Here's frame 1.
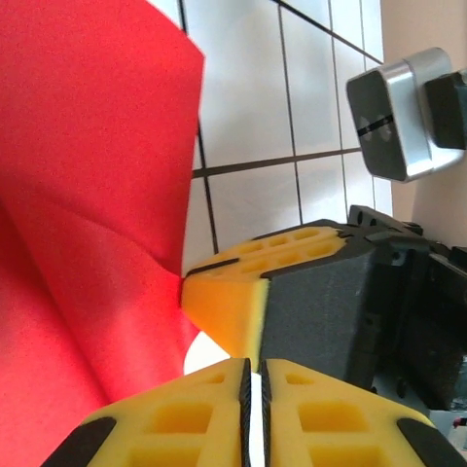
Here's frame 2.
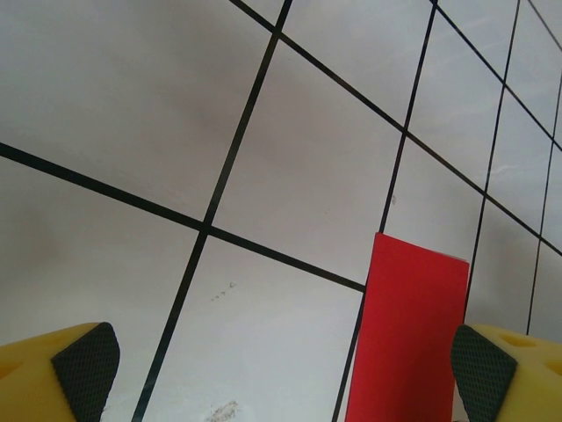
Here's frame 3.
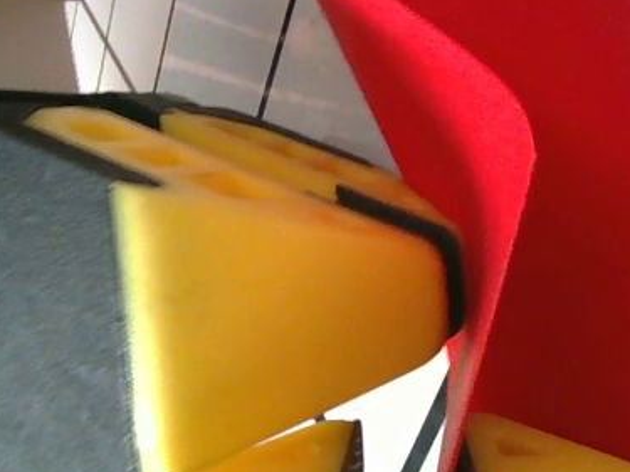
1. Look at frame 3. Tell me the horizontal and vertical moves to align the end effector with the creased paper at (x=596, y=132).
It needs 3 cm right and 4 cm up.
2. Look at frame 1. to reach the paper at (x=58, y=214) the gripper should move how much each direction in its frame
6 cm left, 2 cm up and 4 cm forward, gripper frame.
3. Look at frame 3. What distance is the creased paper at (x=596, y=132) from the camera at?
I'd say 9 cm.
